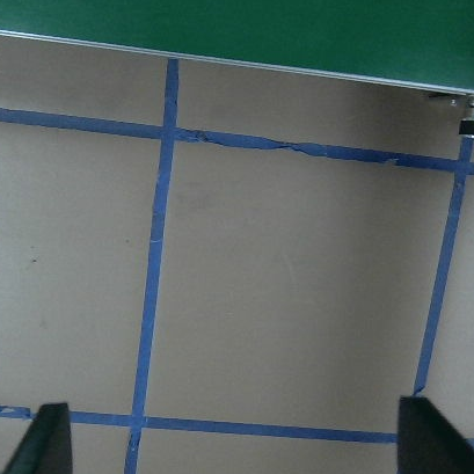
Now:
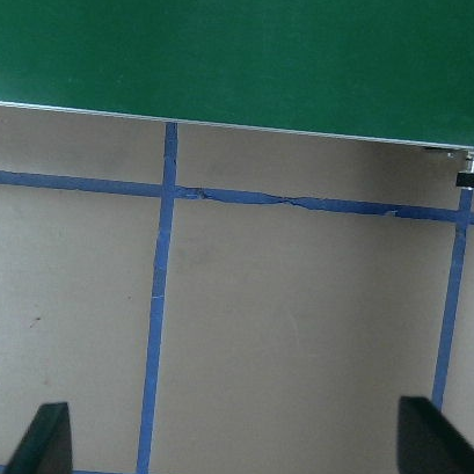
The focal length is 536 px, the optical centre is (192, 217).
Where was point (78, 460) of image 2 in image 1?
[74, 402]
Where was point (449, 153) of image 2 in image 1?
[452, 100]
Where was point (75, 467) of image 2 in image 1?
[70, 408]
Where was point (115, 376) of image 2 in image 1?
[111, 319]
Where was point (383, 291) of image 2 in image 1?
[380, 239]
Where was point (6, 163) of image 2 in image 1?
[0, 100]
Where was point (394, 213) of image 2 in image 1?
[395, 162]
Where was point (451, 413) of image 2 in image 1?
[441, 358]
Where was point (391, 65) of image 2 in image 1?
[403, 3]
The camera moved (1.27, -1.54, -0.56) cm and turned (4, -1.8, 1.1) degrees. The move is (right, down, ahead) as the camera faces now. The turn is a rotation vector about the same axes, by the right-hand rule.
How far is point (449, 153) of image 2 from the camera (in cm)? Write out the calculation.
In image 1: (452, 100)
Lens distortion: small
With the camera's turn undone = (452, 100) rotated by (-4, 1.8, -1.1) degrees = (468, 132)
Parallax in y = 132 − 153 = -21 px
Pixels from centre = 132 − 217 = -85 px
Depth = (focal length × move down − pixels from centre × move ahead) / parallax = (536 × (-1.54) − (-85) × (-0.56)) / (-21) = (-825.44 − 47.6) / (-21) = -873.04 / (-21) = 41.6 cm
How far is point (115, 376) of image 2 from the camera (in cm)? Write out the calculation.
In image 1: (111, 319)
Lens distortion: small
With the camera's turn undone = (111, 319) rotated by (-4, 1.8, -1.1) degrees = (129, 359)
Parallax in y = 359 − 376 = -17 px
Pixels from centre = 359 − 217 = 142 px
Depth = (focal length × move down − pixels from centre × move ahead) / parallax = (536 × (-1.54) − 142 × (-0.56)) / (-17) = (-825.44 − (-79.52)) / (-17) = -745.92 / (-17) = 43.9 cm
